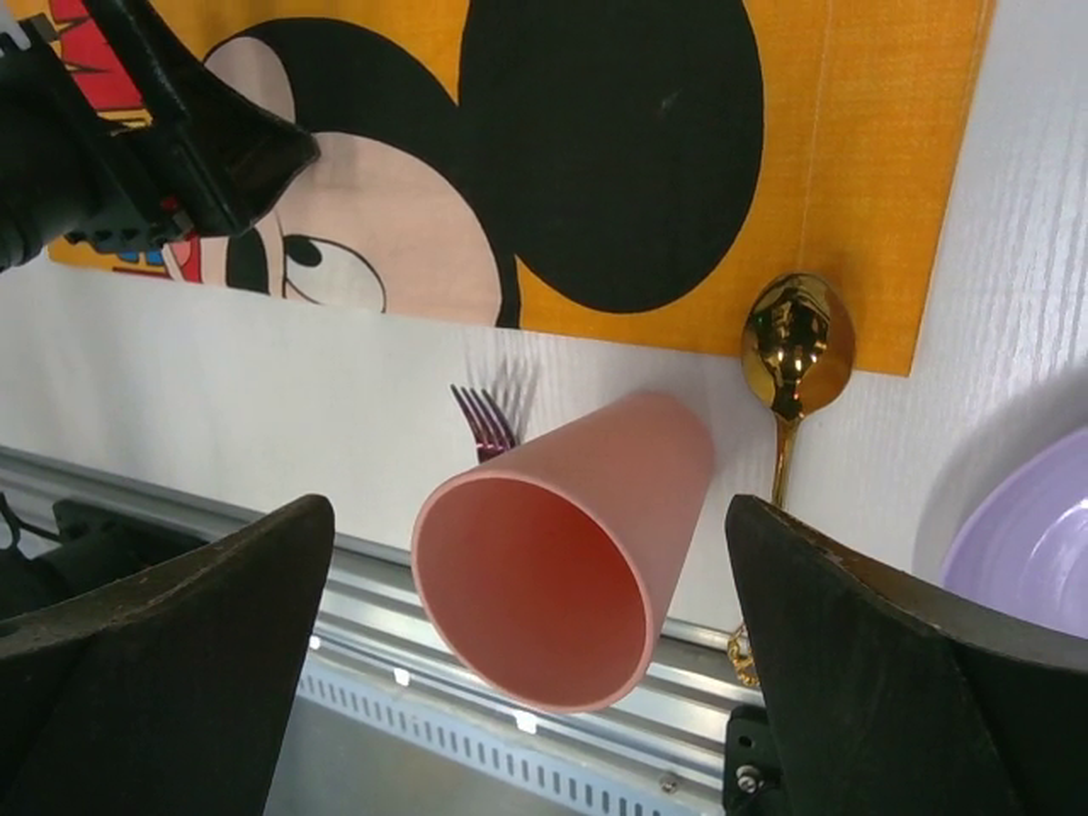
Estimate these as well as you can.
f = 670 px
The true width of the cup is 103 millimetres.
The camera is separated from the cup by 264 millimetres.
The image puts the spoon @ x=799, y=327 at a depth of 236 millimetres.
